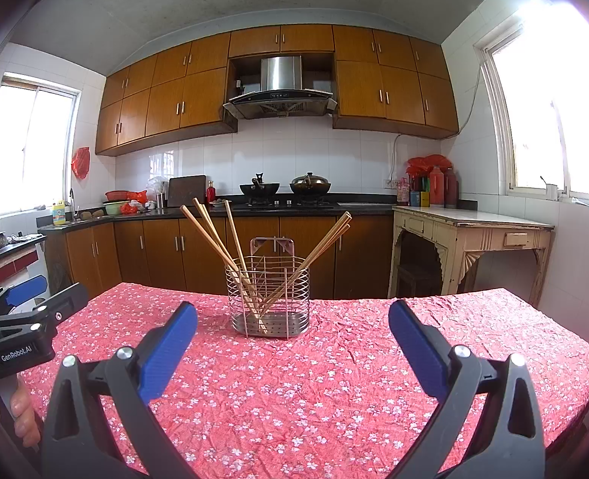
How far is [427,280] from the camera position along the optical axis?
1052mm

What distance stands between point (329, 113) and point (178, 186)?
1.535 metres

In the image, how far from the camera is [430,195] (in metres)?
1.631

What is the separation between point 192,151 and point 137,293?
1.838 metres

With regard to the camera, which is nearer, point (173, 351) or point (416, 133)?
point (173, 351)

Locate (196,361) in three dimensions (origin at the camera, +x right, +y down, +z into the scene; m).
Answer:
(-0.152, 0.188, 0.301)

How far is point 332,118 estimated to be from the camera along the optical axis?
184.0 cm

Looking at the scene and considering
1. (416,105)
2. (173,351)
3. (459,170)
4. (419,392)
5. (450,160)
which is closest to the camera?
(173,351)

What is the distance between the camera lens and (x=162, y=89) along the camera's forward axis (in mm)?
1500

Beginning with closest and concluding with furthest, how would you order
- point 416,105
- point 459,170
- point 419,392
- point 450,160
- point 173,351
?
point 173,351, point 419,392, point 416,105, point 459,170, point 450,160

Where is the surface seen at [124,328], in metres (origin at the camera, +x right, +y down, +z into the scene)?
(-0.340, 0.178, 0.347)

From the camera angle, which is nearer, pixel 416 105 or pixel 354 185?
pixel 416 105

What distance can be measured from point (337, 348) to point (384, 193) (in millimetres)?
1847

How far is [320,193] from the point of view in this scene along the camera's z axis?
5.458 feet

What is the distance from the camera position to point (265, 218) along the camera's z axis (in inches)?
58.22

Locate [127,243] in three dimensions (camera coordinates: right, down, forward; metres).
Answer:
(-1.385, 0.030, 1.575)

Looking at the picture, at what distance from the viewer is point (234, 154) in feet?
6.370

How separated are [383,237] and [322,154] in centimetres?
91.0

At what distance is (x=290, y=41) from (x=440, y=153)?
5.614 ft

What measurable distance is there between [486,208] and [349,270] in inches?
45.18

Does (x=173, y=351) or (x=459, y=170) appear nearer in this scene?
(x=173, y=351)

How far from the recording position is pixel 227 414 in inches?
8.21

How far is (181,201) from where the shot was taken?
195.3 centimetres
